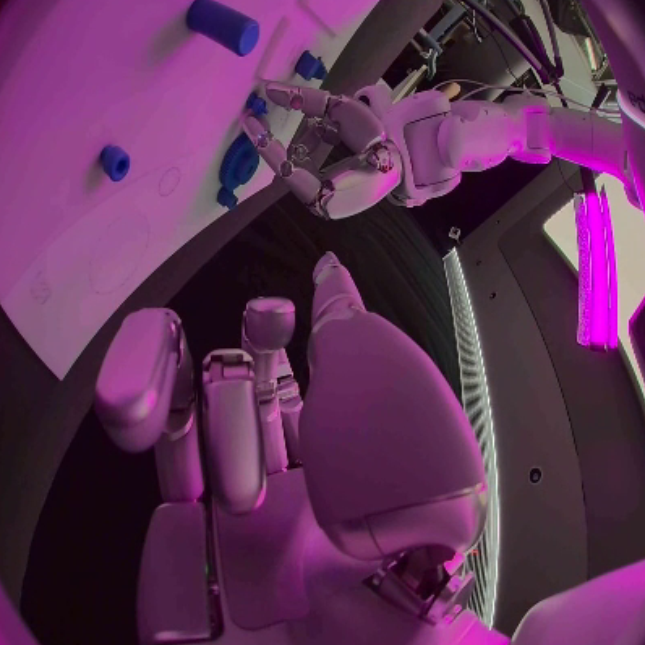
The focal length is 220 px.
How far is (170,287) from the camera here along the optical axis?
27.1 centimetres

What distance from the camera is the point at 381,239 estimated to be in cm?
157.5

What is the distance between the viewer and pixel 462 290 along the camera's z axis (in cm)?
247.4

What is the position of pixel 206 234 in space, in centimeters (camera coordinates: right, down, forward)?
(-17.3, -10.8, 29.3)

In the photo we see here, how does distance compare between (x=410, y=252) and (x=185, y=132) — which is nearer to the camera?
(x=185, y=132)

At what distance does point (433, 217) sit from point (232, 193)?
3134mm

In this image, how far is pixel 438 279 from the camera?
2.399 metres

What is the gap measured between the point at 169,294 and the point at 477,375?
2516 mm

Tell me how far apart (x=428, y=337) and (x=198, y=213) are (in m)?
1.750

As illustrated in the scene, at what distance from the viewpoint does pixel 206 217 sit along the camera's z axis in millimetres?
240

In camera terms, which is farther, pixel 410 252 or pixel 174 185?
pixel 410 252

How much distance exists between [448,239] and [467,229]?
0.351 meters

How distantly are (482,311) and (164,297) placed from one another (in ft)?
9.329

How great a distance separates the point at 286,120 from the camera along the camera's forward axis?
260 mm

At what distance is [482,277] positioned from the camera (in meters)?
2.341

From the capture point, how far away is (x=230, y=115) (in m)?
0.158

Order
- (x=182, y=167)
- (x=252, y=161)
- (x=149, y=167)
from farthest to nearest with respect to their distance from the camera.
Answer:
(x=252, y=161), (x=182, y=167), (x=149, y=167)

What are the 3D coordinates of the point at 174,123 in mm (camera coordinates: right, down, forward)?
(-102, -112, 108)

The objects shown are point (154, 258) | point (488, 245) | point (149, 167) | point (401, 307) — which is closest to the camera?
point (149, 167)

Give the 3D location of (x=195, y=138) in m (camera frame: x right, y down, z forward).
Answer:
(-0.103, -0.122, 0.138)

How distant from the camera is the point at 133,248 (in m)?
0.143

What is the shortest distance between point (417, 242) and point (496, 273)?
1131mm
